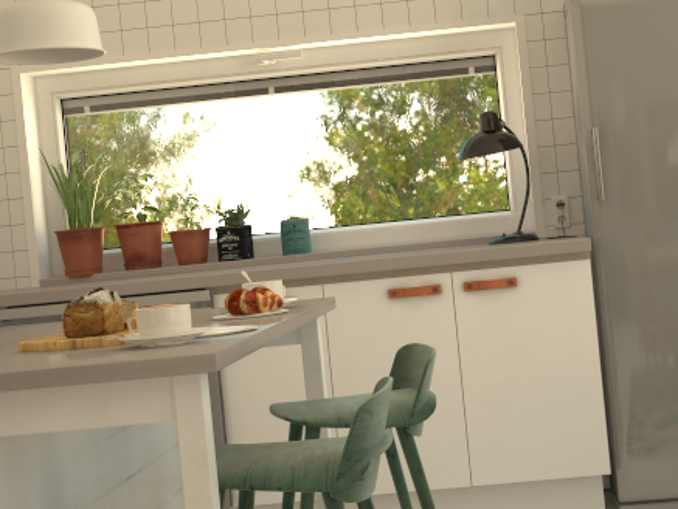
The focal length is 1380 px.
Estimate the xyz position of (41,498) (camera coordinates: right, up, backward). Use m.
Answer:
(-0.52, -0.42, -2.46)

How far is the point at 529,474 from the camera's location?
4414 mm

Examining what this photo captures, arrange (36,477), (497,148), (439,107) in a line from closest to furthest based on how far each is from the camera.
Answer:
(36,477) < (497,148) < (439,107)

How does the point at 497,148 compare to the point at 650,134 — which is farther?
the point at 497,148

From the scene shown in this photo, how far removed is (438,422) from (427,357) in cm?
139

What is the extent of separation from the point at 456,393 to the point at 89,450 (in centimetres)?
191

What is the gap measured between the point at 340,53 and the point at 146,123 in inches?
31.1

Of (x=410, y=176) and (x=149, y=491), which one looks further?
(x=410, y=176)

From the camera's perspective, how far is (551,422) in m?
4.40

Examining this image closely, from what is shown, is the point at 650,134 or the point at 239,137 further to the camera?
the point at 239,137

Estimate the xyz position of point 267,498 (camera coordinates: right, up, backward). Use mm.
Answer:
(-228, -792, -4524)

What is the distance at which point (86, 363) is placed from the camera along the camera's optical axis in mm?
2189

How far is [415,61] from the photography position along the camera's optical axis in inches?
202

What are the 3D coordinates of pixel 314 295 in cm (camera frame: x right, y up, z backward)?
(-8, -13, -449)

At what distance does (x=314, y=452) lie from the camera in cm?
242

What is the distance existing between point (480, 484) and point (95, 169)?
1955 millimetres

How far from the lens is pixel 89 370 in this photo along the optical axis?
2.17 m

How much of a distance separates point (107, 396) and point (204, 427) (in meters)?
0.16

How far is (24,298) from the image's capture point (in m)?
4.57

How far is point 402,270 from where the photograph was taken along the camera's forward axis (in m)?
4.46

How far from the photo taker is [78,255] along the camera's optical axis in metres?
5.12

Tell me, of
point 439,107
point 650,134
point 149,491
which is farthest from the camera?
point 439,107

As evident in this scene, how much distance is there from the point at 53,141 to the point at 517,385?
2058mm
